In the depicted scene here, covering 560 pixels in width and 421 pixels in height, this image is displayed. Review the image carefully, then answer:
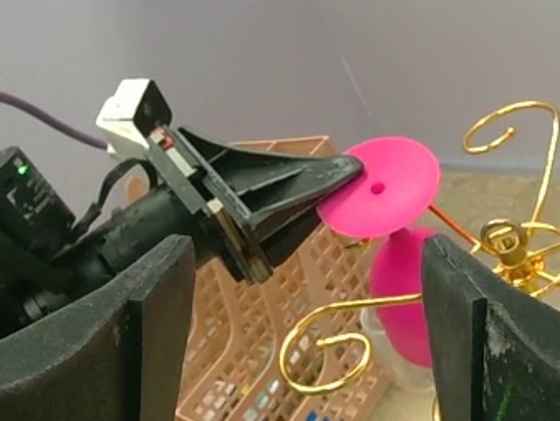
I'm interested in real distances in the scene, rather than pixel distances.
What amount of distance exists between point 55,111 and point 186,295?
74.6 centimetres

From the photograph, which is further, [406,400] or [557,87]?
[557,87]

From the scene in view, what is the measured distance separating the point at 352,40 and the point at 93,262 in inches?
29.82

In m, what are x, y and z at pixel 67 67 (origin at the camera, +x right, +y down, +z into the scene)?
(-0.269, -0.182, 0.828)

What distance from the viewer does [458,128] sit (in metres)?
0.999

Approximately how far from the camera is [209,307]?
0.870 metres

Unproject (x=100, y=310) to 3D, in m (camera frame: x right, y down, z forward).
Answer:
(-0.027, 0.015, 0.101)

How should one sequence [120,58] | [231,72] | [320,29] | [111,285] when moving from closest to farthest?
[111,285] → [120,58] → [231,72] → [320,29]

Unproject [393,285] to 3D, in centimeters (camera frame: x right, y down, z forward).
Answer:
(7.2, 4.8, 41.3)

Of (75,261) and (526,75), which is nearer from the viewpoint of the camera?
(75,261)

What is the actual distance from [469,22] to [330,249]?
1.290ft

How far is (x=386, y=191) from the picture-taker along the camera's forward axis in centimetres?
37.7

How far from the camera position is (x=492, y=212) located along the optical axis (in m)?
0.884

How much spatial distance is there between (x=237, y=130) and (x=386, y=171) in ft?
2.024

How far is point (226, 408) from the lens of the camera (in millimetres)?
790

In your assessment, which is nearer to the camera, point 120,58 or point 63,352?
point 63,352

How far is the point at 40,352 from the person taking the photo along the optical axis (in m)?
0.086

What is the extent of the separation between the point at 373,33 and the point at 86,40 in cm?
42.3

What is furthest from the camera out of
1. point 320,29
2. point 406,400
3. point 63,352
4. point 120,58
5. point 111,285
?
point 320,29

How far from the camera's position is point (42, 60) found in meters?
0.810

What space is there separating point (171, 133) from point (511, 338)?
13.48 inches

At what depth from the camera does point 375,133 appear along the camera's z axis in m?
1.147

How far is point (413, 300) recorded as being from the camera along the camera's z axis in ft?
1.321
